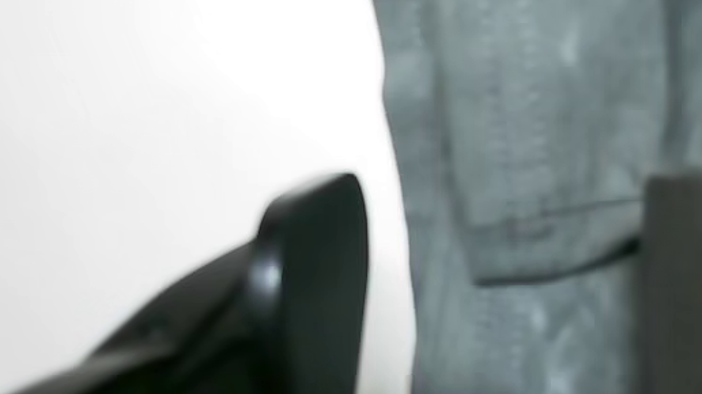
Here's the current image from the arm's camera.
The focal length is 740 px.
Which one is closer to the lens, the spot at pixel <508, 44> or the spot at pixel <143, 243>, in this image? The spot at pixel <508, 44>
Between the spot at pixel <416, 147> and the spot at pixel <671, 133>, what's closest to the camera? The spot at pixel <671, 133>
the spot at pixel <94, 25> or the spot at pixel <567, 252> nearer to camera The spot at pixel <567, 252>
